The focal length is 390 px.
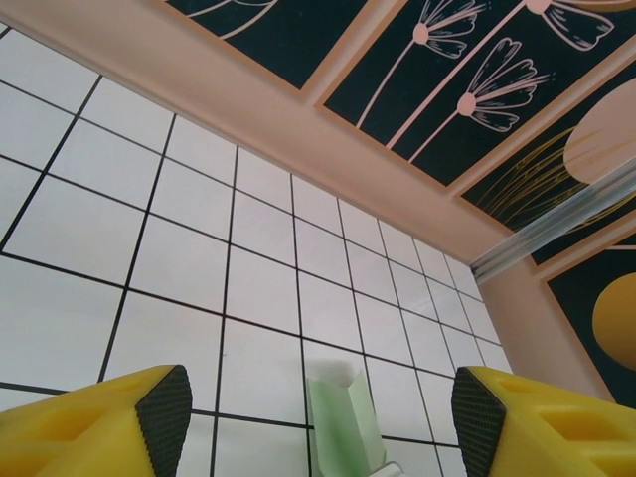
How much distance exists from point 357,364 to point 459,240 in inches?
20.24

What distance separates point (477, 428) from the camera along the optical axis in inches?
3.18

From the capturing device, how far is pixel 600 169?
0.77 metres

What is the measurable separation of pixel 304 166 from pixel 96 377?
47.2cm

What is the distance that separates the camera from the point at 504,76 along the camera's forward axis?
0.60m

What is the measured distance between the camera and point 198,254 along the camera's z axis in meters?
0.44

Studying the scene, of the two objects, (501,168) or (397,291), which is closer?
(397,291)

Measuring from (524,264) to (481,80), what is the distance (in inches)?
18.58

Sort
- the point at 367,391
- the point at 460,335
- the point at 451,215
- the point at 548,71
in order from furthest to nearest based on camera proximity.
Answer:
the point at 451,215 > the point at 460,335 > the point at 548,71 > the point at 367,391

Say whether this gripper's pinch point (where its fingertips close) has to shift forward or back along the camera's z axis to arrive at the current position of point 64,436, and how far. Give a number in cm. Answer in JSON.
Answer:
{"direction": "back", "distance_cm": 2.3}

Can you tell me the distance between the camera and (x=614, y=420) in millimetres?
65

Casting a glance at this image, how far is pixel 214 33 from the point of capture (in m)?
0.52

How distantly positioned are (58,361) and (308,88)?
473mm

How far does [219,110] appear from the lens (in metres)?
0.60

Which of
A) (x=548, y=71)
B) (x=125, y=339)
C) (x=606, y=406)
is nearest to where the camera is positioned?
(x=606, y=406)

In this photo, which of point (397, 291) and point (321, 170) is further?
point (321, 170)

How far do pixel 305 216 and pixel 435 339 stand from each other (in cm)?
29.2

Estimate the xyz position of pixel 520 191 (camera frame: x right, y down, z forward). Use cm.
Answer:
(41.6, -10.1, 79.6)

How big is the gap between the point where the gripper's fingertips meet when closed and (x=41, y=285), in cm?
31.7

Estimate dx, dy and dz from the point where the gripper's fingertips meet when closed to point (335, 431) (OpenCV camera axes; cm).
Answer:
(1.9, 16.7, 31.9)

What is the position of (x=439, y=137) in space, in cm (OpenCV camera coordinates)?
(21.4, -17.9, 68.0)

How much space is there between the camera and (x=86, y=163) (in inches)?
16.28

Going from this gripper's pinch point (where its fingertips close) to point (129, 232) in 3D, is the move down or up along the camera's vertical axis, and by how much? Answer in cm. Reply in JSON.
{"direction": "up", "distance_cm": 4.3}

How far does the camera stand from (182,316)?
38.1cm

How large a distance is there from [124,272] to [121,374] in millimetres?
97

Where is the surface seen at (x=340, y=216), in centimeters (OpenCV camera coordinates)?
(4.1, -4.2, 67.5)

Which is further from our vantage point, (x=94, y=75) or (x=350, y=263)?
(x=350, y=263)
